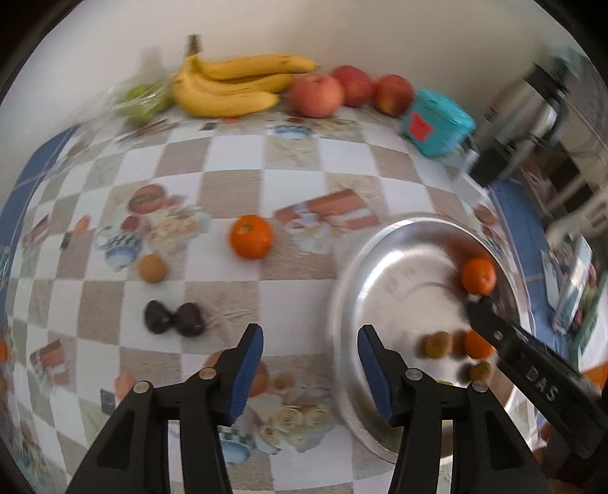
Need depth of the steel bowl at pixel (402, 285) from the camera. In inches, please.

Around 8.1 inches

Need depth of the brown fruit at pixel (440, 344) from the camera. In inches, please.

Around 6.7 inches

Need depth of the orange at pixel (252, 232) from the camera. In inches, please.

Around 6.9 inches

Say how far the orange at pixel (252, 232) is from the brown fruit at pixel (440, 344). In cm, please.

Around 18.2 centimeters

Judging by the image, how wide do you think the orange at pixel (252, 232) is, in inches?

Around 1.4 inches

